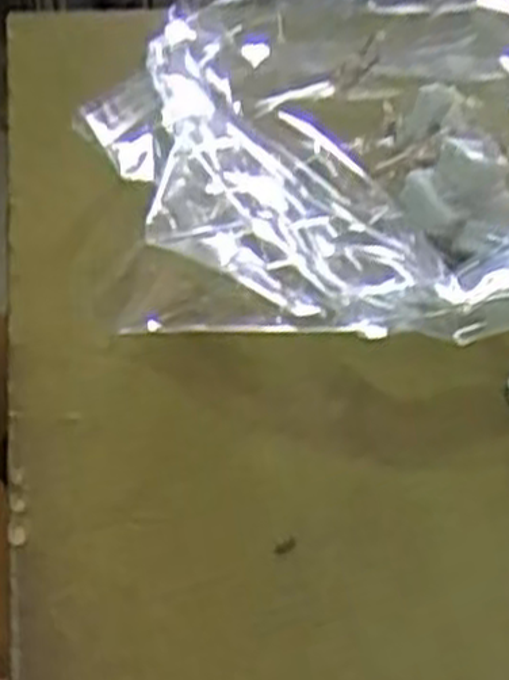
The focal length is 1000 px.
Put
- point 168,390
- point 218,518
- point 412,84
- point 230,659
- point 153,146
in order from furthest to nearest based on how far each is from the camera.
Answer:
point 412,84 → point 153,146 → point 168,390 → point 218,518 → point 230,659

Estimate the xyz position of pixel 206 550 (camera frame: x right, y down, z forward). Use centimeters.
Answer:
(-1.6, 6.9, 32.3)

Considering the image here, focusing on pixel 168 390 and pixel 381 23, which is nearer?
pixel 168 390

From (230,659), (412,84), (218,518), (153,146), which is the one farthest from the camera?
(412,84)

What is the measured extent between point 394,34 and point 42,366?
225mm

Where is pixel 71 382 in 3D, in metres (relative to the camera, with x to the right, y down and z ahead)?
(-0.069, 0.016, 0.378)

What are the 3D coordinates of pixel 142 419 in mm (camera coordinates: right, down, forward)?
(-41, 29, 367)

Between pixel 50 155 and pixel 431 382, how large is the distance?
21.3 cm

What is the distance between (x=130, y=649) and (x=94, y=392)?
0.369ft

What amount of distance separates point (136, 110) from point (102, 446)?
156mm

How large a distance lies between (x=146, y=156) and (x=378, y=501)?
0.179 m

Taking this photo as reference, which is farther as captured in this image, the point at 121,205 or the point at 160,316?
the point at 121,205

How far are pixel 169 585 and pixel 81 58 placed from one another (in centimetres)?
30.7

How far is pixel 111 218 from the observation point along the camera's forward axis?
0.448 m

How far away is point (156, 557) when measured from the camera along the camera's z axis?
32.0 cm

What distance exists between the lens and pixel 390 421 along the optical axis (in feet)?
1.212

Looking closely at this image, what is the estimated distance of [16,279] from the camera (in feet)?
1.393

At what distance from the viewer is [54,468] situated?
0.345 m

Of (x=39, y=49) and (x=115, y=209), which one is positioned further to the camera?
(x=39, y=49)

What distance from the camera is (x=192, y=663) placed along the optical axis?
29.2cm

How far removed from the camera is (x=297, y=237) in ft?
1.231

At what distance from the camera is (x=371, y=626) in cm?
30.4

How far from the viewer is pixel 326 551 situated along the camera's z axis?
326 mm
